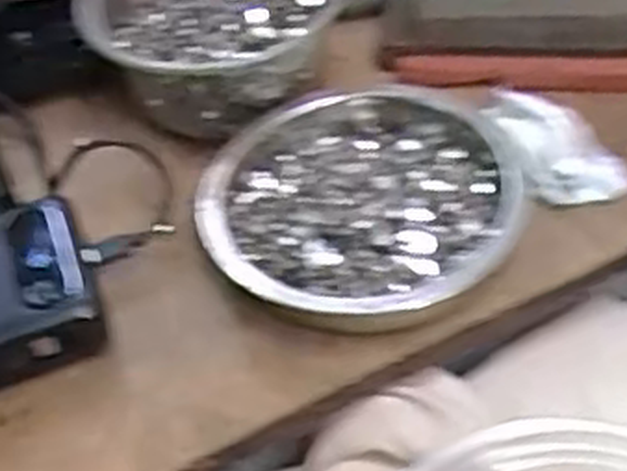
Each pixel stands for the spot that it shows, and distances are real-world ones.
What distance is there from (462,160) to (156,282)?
13.4 cm

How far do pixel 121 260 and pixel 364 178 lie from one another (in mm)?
104

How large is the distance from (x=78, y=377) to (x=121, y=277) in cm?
5.0

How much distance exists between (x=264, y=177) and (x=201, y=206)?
0.035 m

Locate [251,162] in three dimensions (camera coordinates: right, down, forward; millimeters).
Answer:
(-26, -31, 445)

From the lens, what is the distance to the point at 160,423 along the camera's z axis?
0.376 meters

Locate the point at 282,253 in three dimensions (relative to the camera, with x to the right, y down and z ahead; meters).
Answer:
(-0.011, 0.006, 0.393)

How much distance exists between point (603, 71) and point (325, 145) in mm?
131

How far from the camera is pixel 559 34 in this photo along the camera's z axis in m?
0.474

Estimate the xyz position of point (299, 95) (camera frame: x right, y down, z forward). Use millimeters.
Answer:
(-6, -61, 457)

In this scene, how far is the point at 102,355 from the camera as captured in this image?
1.310 feet

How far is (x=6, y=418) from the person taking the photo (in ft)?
1.270

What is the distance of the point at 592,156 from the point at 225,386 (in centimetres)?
17.1

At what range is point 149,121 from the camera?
477 millimetres

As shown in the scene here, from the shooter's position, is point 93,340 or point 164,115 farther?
point 164,115

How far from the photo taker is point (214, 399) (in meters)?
0.378

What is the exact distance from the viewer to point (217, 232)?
405 mm

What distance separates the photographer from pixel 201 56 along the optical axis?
0.438 metres

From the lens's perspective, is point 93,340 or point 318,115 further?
point 318,115

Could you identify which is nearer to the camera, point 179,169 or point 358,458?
point 358,458

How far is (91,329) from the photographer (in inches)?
15.47
